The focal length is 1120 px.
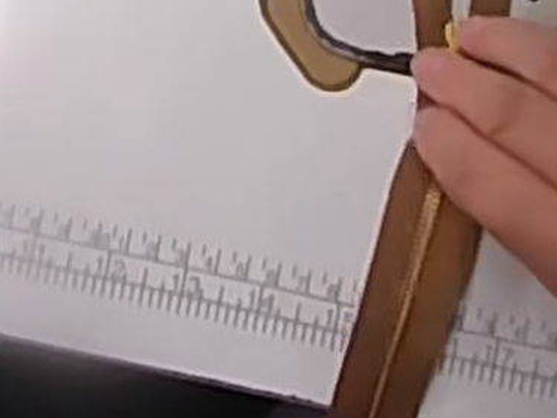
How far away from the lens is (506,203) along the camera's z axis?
315 millimetres

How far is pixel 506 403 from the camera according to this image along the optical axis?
36.9 centimetres

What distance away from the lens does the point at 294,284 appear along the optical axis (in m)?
0.367

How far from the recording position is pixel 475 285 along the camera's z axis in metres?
0.369

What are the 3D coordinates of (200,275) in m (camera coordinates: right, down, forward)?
(-0.026, 0.021, 0.366)

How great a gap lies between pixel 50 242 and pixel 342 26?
4.73 inches

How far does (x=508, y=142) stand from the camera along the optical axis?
1.054 ft

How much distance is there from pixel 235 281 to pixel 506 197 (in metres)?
0.095

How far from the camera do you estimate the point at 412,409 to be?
36.5cm

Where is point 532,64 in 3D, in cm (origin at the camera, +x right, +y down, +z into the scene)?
(7.1, -4.1, 32.6)

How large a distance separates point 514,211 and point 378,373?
2.90 inches

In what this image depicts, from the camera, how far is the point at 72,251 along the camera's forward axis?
36.7 centimetres

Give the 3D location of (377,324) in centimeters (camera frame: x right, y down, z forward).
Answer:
(2.9, 3.5, 35.3)

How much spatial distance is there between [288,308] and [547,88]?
10.7 cm

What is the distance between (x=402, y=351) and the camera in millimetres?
355

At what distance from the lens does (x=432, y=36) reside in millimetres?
369
